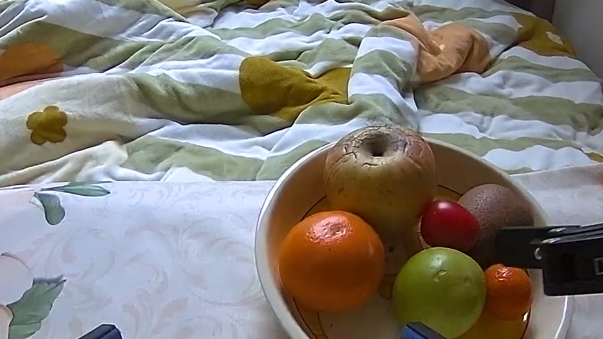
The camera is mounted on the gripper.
Query: If the wrist camera were aimed at the red tomato @ 450,225, which way should it pan to aim at the orange @ 331,259, right or left?
Result: left
Query: Once the photo is flipped left to right, which side of the frame holds the red tomato @ 450,225, right or left?
Result: left
